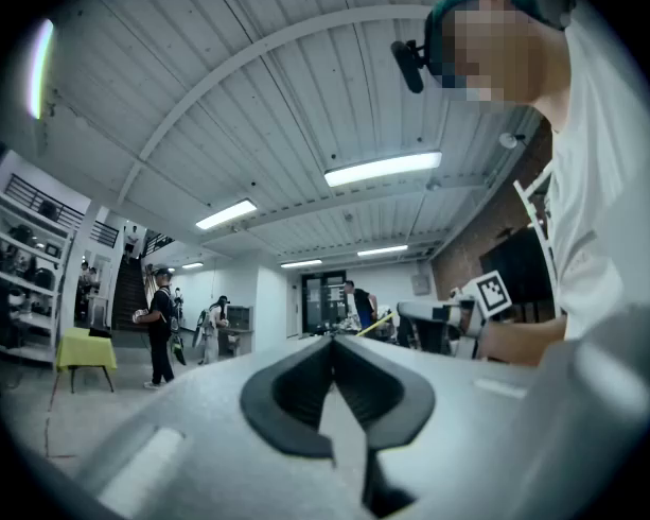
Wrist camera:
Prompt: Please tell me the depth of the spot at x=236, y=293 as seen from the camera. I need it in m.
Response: Measured from the camera, the spot at x=236, y=293 is 4.25m away.

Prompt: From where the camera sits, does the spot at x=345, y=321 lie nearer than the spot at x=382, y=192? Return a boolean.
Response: false

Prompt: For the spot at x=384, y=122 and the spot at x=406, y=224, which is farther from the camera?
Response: Of the pair the spot at x=384, y=122 and the spot at x=406, y=224, the one farther out is the spot at x=406, y=224.

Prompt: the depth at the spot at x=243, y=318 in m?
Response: The z-distance from the camera to the spot at x=243, y=318 is 3.84m.

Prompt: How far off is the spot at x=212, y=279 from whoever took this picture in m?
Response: The camera is separated from the spot at x=212, y=279 by 4.68m.

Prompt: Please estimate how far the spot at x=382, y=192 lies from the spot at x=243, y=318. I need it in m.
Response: The estimated distance from the spot at x=243, y=318 to the spot at x=382, y=192 is 4.31m.

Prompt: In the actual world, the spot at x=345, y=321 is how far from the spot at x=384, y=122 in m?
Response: The spot at x=345, y=321 and the spot at x=384, y=122 sit about 4.03m from each other.

